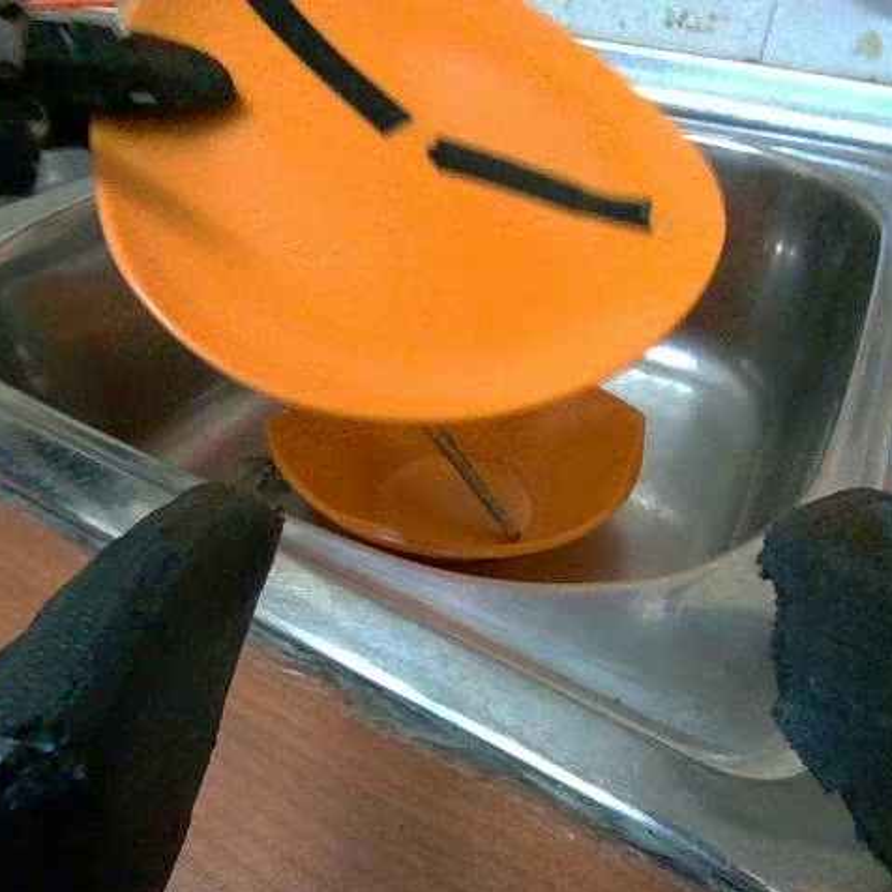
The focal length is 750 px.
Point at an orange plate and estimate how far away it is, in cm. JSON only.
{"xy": [353, 280], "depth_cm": 25.5}
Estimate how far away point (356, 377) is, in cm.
23.2
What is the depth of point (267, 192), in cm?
26.2
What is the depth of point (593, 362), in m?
0.245
